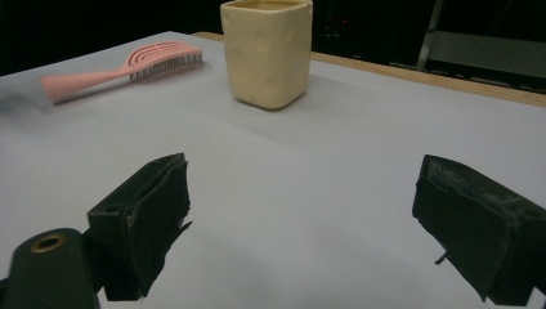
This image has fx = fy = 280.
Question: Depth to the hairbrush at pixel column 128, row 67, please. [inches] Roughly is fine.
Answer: 16 in

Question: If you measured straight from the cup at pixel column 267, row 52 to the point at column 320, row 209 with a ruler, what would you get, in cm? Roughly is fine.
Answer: 17 cm

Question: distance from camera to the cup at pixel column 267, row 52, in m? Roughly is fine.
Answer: 0.29 m

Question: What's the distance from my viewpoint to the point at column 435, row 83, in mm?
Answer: 434 mm

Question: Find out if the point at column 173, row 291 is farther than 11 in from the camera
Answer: no

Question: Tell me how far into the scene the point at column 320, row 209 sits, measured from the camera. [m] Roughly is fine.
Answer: 0.21 m

